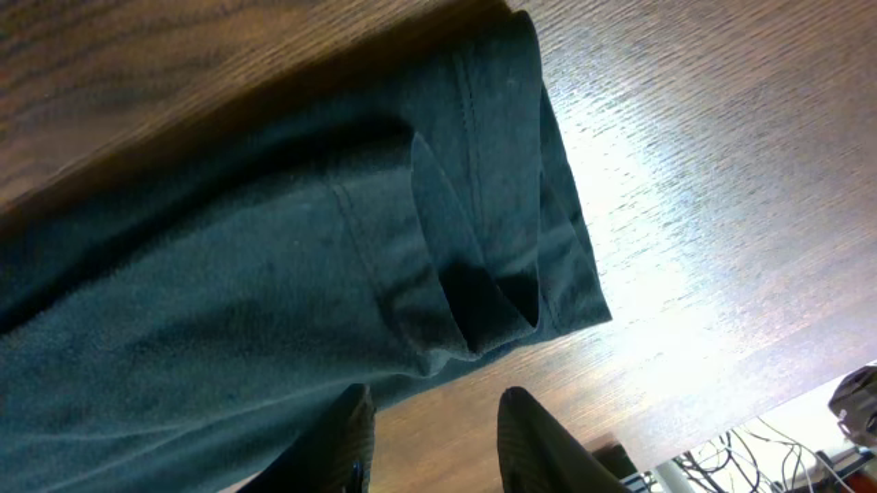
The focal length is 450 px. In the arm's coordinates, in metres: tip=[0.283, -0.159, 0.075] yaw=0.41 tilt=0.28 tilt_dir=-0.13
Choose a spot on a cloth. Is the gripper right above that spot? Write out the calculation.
Cloth: pixel (361, 252)
Going straight down, the gripper lands at: (384, 235)
Offset right in the image ≈ -0.008 m
Offset up in the image ≈ -0.006 m
Image right, in the arm's axes = (cos(yaw), sin(yaw)) = (cos(0.41), sin(0.41)) = (0.917, 0.399)
Image up, in the arm's axes = (-sin(yaw), cos(yaw)) = (-0.399, 0.917)
Move = offset right * image right + offset up * image up = -0.008 * (0.917, 0.399) + (-0.006) * (-0.399, 0.917) = (-0.005, -0.009) m
Goal = tip + move = (0.283, -0.159) + (-0.005, -0.009) = (0.278, -0.168) m
Distance to move = sqrt((-0.005)^2 + (-0.009)^2) = 0.010 m
Lined up (within 0.02 m)? 0.010 < 0.02, so yes
